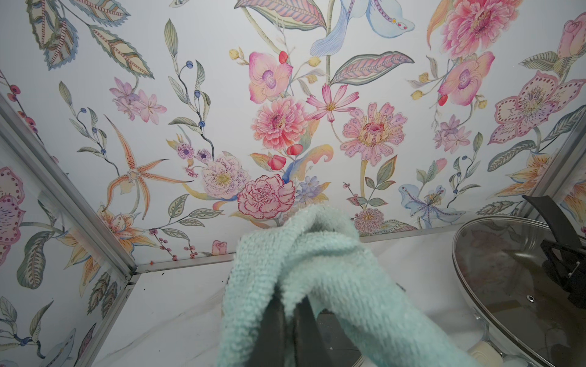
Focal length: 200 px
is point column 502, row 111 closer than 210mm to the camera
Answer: No
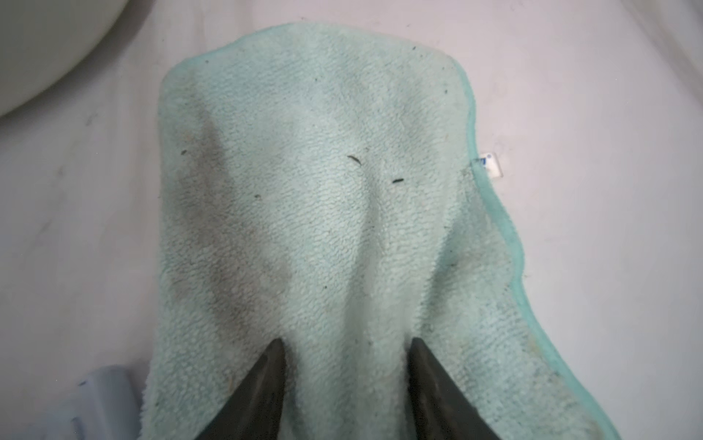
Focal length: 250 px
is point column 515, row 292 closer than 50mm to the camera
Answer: No
